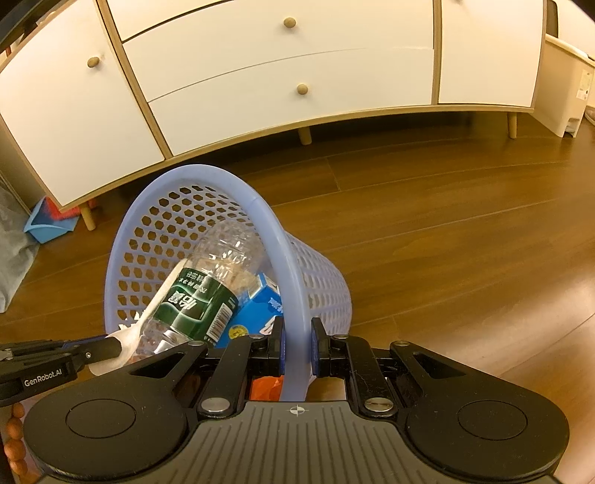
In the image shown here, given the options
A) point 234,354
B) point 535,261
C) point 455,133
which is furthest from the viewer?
point 455,133

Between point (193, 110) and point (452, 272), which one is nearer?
point (452, 272)

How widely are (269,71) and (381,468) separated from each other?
0.554 m

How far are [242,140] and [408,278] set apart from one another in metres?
0.423

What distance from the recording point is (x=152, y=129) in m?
0.474

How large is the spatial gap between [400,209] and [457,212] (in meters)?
0.119

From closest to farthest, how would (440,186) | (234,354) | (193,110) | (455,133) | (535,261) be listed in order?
(234,354) → (535,261) → (193,110) → (440,186) → (455,133)

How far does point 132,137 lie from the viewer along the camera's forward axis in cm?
47.1

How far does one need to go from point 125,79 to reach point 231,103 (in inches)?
8.91

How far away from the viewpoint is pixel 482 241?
426 mm

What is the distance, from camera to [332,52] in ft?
1.356

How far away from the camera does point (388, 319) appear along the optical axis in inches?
14.94

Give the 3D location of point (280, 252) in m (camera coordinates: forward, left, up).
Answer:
(0.127, 0.008, 0.003)

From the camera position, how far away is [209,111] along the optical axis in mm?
474

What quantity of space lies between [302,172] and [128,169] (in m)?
0.408

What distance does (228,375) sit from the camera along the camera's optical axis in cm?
6.9

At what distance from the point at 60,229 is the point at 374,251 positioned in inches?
38.14

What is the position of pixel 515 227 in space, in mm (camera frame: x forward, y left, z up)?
(430, -435, 62)

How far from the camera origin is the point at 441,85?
473 mm

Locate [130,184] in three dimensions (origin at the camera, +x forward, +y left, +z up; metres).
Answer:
(0.768, 0.546, 0.240)

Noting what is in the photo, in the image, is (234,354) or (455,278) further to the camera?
(455,278)

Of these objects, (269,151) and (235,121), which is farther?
(269,151)

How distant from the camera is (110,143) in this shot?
465 millimetres
